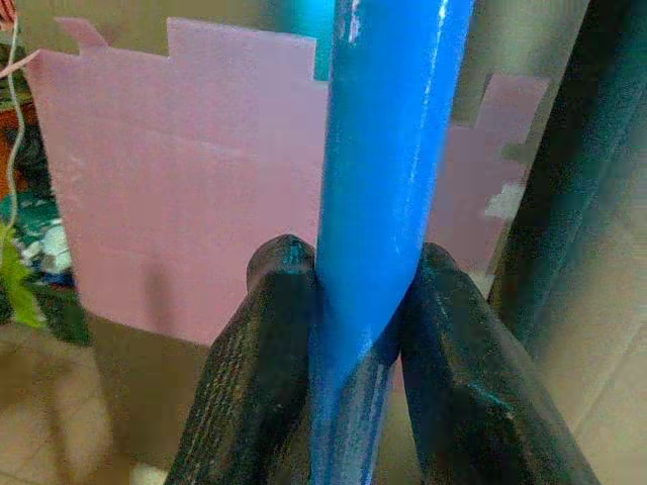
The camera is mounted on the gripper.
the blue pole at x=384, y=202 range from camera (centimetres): 7.0
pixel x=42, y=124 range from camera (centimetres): 47.2
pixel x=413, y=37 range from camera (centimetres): 6.0
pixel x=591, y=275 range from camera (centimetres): 41.4
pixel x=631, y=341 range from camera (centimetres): 32.6
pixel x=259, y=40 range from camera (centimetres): 37.5
